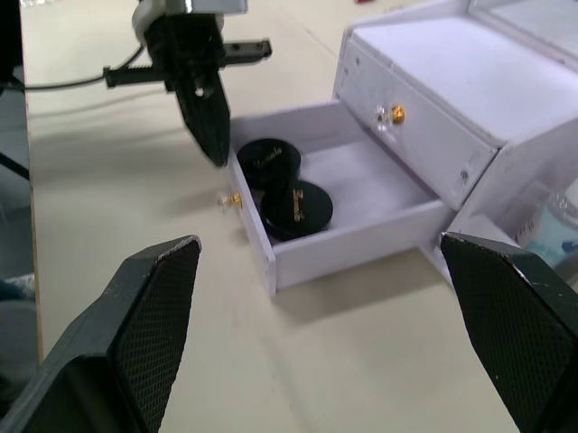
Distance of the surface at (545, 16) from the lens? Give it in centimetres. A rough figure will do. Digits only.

31

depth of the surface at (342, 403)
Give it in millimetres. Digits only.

214

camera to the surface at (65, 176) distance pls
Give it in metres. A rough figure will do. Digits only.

0.32

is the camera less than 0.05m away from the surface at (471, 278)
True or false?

False.

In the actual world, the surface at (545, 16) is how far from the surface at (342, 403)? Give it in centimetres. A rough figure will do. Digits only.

36

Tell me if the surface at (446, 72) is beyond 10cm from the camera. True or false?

True.

